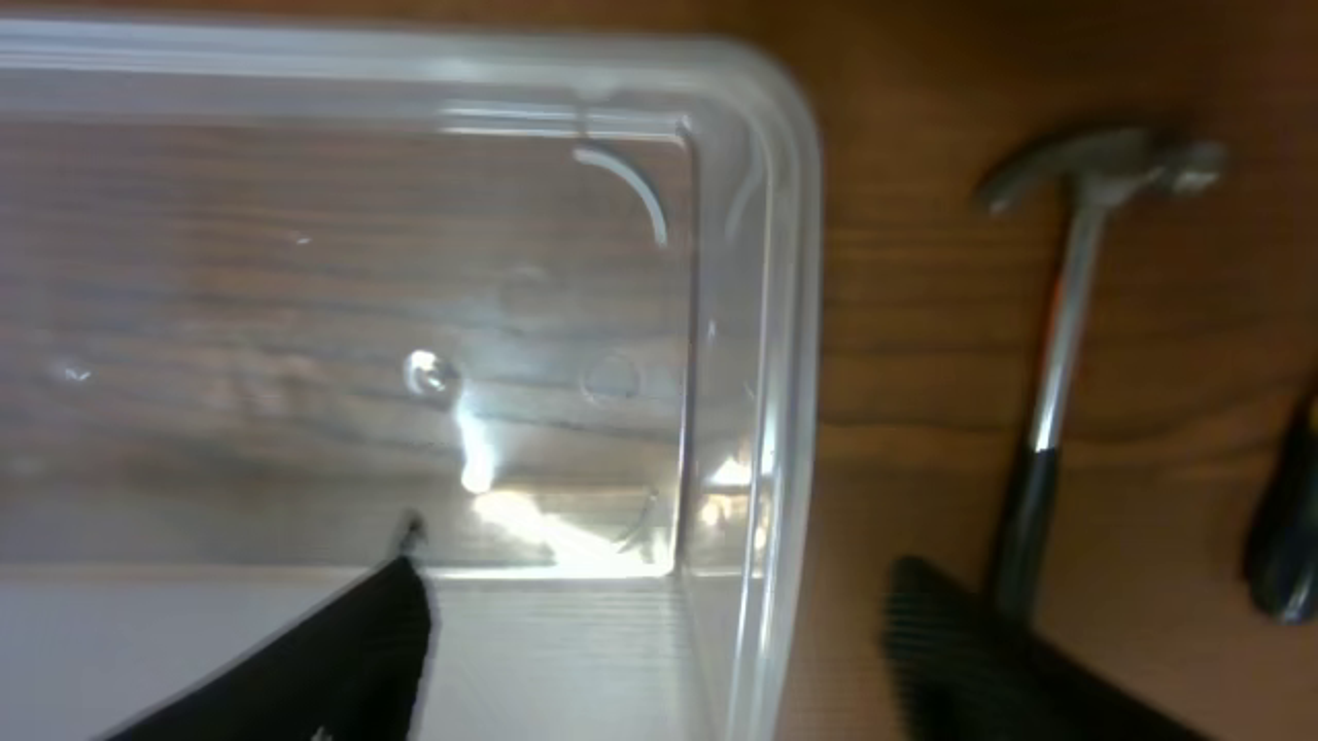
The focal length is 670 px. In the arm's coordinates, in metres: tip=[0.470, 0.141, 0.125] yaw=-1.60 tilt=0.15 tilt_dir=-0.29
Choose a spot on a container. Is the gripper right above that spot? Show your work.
Container: at (408, 264)
Spot straight below the gripper: (640, 358)
Gap right in the image ≈ -0.074 m
Gap up in the image ≈ 0.031 m
Image right, in the arm's axes = (cos(yaw), sin(yaw)) = (cos(-1.60), sin(-1.60)) = (-0.029, -1.000)
Image up, in the arm's axes = (-sin(yaw), cos(yaw)) = (1.000, -0.029)
Move = gap right × image right + gap up × image up = -0.074 × (-0.029, -1.000) + 0.031 × (1.000, -0.029) = (0.033, 0.073) m
Goal = tip + move = (0.470, 0.141) + (0.033, 0.073) = (0.503, 0.214) m
Length of the move = √(0.033² + 0.073²) = 0.080 m
Lined up (within 0.02 m)? 0.080 ≥ 0.02, so no
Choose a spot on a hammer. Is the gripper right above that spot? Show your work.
Hammer: at (1115, 163)
Spot straight below the gripper: (640, 358)
Gap right in the image ≈ 0.140 m
Gap up in the image ≈ 0.063 m
Image right, in the arm's axes = (cos(yaw), sin(yaw)) = (cos(-1.60), sin(-1.60)) = (-0.029, -1.000)
Image up, in the arm's axes = (-sin(yaw), cos(yaw)) = (1.000, -0.029)
Move = gap right × image right + gap up × image up = 0.140 × (-0.029, -1.000) + 0.063 × (1.000, -0.029) = (0.059, -0.142) m
Goal = tip + move = (0.470, 0.141) + (0.059, -0.142) = (0.529, -0.001) m
Length of the move = √(0.059² + (-0.142)²) = 0.154 m
Lined up (within 0.02 m)? 0.154 ≥ 0.02, so no
